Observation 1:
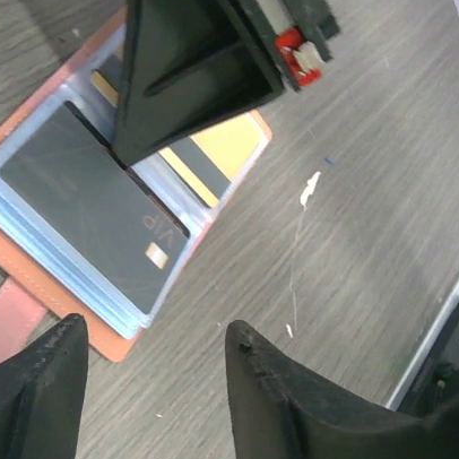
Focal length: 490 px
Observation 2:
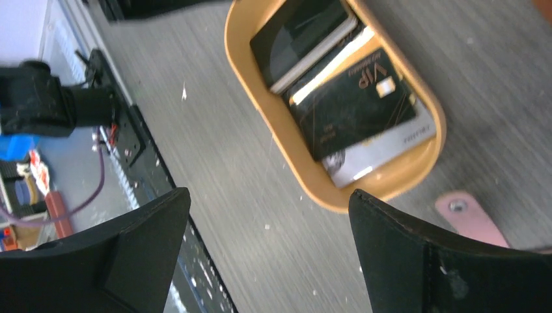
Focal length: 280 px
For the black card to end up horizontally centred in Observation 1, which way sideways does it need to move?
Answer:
right
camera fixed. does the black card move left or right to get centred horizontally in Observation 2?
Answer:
left
